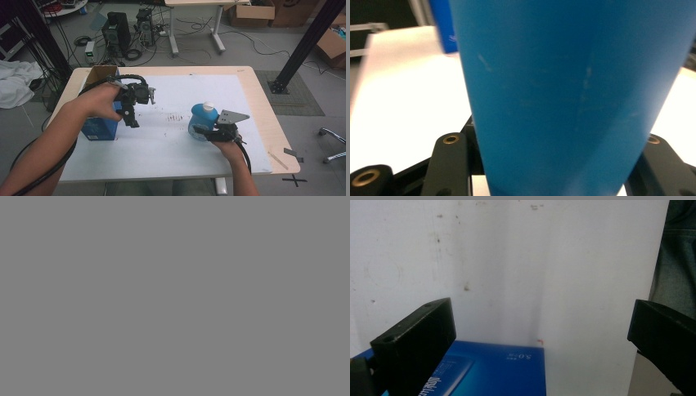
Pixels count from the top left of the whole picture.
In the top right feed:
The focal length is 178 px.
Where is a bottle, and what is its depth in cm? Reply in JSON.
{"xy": [570, 90], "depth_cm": 4.0}
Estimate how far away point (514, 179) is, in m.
0.062
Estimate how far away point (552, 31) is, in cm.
3.4
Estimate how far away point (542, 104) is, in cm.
4.3
